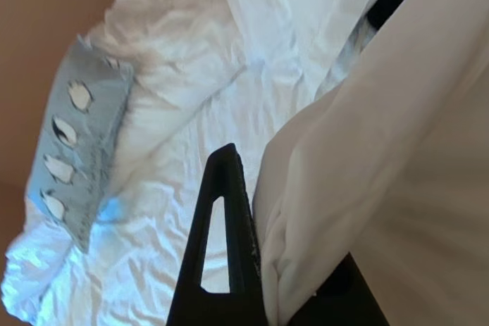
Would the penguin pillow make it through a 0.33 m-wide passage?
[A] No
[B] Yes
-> [B]
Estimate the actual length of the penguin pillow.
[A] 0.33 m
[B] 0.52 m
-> [B]
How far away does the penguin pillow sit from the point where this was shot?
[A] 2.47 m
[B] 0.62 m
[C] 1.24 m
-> [C]
